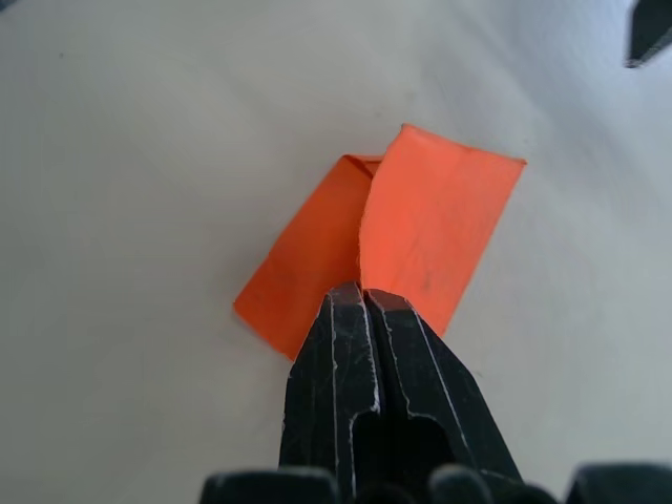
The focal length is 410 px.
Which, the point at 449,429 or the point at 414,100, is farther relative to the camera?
the point at 414,100

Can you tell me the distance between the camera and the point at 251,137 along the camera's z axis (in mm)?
139

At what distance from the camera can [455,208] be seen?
151 mm

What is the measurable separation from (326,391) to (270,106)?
113 millimetres

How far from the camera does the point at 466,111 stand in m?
0.195

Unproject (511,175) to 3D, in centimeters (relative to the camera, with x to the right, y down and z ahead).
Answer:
(8.1, -3.4, 19.0)

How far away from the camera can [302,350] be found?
0.070m

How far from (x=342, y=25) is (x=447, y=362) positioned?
0.152m

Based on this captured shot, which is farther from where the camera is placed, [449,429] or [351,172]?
[351,172]

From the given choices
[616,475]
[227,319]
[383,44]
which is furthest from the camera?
[383,44]

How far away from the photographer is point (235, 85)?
140 mm

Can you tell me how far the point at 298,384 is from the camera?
6.3 centimetres

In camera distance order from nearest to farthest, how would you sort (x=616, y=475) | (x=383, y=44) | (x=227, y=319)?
(x=616, y=475) < (x=227, y=319) < (x=383, y=44)

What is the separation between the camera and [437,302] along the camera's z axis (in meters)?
0.141

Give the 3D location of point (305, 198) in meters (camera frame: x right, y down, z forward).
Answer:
(-0.011, -0.017, 0.141)

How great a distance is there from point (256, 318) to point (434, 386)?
0.070 m

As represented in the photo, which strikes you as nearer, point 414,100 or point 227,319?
point 227,319

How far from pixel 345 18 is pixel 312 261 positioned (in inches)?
4.41

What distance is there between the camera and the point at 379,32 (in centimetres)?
17.9

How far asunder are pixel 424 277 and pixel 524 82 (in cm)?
14.9

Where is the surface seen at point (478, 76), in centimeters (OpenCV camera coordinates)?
(7.1, -8.7, 20.5)

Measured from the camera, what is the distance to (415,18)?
192 mm
